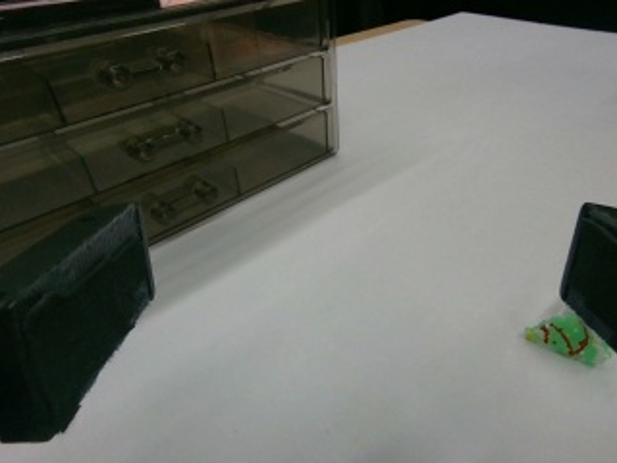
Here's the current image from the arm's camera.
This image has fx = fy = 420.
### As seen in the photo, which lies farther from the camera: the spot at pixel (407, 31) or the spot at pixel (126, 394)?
The spot at pixel (407, 31)

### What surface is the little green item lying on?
A white tabletop surface

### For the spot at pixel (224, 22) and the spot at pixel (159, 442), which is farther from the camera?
The spot at pixel (224, 22)

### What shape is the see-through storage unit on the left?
It is a boxy, rectangular shape.

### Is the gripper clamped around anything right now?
No, nothing is held between its jaws.

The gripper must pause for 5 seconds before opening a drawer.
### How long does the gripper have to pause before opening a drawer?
It has to pause for 5 seconds.

